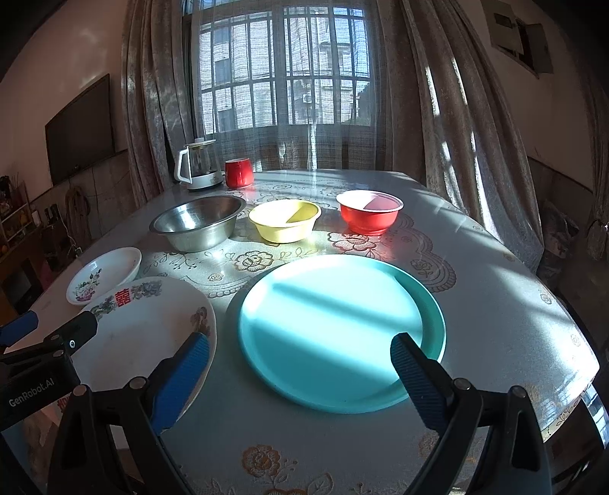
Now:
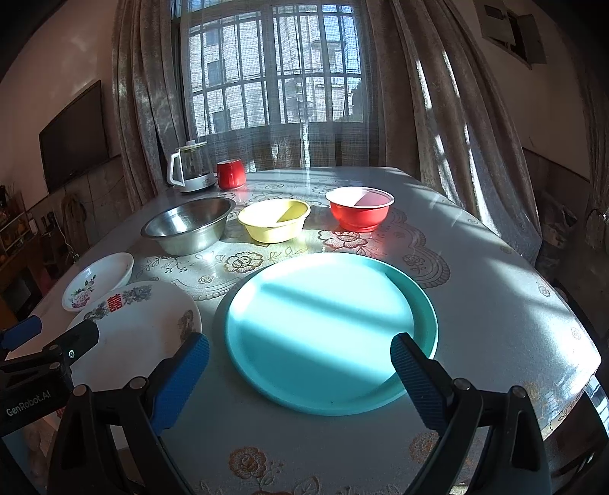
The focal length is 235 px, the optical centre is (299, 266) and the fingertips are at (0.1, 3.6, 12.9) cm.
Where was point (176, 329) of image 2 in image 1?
[188, 326]
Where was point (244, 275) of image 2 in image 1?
[255, 274]
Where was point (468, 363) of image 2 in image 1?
[473, 366]
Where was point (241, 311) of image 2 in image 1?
[253, 309]
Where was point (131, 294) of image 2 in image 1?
[140, 289]
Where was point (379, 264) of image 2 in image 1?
[389, 267]
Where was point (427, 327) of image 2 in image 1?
[435, 330]
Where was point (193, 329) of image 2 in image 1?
[207, 326]
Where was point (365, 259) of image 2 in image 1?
[376, 262]
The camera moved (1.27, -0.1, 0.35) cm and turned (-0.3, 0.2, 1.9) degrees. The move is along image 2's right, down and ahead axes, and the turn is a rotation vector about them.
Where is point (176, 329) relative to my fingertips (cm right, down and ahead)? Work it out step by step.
Match in image 1: (188, 326)
Lens distortion: too large to triangulate
Depth ≈ 19.0 cm
Right of the camera ≈ -11.4 cm
Down from the camera ≈ 5.9 cm
Offset = (right, down, depth) - fingertips = (-11.4, 5.9, 19.0) - (0.1, 3.6, 12.9) = (-11.5, 2.3, 6.1) cm
Would closing now pinch that exact spot? no
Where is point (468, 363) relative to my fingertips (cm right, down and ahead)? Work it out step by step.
Match in image 1: (473, 366)
Lens distortion: too large to triangulate
Depth ≈ 15.8 cm
Right of the camera ≈ 15.3 cm
Down from the camera ≈ 8.8 cm
Offset = (right, down, depth) - fingertips = (15.3, 8.8, 15.8) - (0.1, 3.6, 12.9) = (15.2, 5.2, 2.9) cm
Would closing now pinch that exact spot? no
